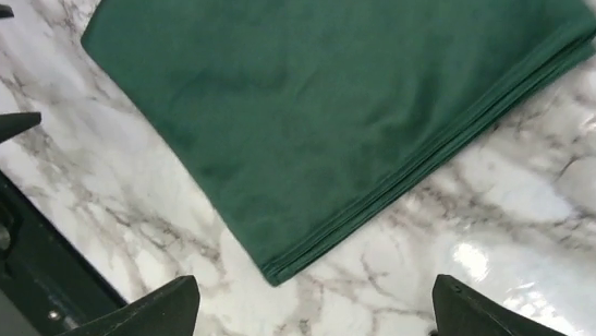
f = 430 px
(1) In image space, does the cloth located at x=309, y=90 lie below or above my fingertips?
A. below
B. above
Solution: B
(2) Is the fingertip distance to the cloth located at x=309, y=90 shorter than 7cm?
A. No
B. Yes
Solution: A
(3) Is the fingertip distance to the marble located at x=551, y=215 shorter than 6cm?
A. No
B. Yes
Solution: A
